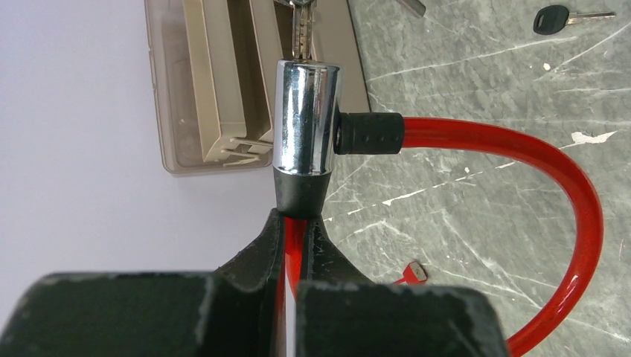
- how far point (565, 146) from the chrome lock cylinder at (304, 119)
I need it in cm. No need to be exact.
- approx. 33 centimetres
- how far point (598, 36) from point (176, 33)
I need it in cm. No need to be exact.
- approx. 72 centimetres
- how far point (419, 236) from point (495, 294)
I need it in cm. No need to be exact.
- approx. 13 centimetres
- how far point (318, 164) from point (164, 242)
I need it in cm. No need to be exact.
- approx. 62 centimetres
- camera to the chrome lock cylinder at (304, 119) distance pls
I need it in cm. No need to be exact.
- approx. 11 centimetres
- Given 70 centimetres, is point (565, 146) nearer the camera than that? Answer yes or no.
- yes
- What is the distance between the camera and point (419, 236) (cm)? No need to be exact.
- approx. 50 centimetres
- What's the distance to point (598, 36) from the camera position (cm)? No need to be exact.
- approx. 29 centimetres
